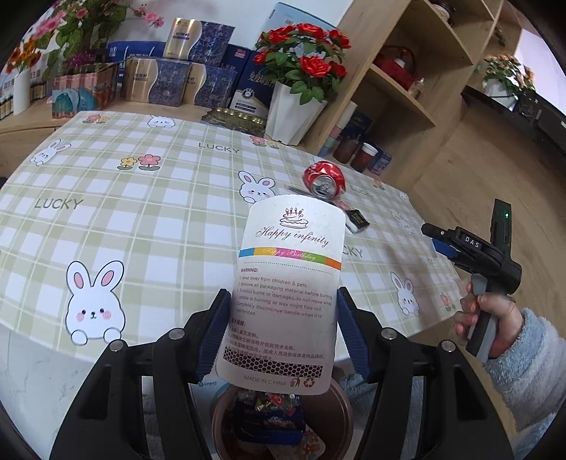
The white printed candle card at 288,300 and the brown round bin at 339,410 are 39.2 cm apart.
In the real scene, the surface at 366,404 and the surface at 381,79 are separated by 94.1 cm, point to point.
The surface at 292,277 and the surface at 207,108 are 78.4 cm apart.
The surface at 209,61 appears at a camera distance of 53.0 cm.
The distance from the surface at 209,61 to the surface at 449,191 is 103.0 cm.
The depth of the white printed candle card at 288,300 is 10.7 cm.
The camera sees the surface at 207,108 at a depth of 66.4 cm.
The brown round bin at 339,410 appears at a camera distance of 31.6 cm.
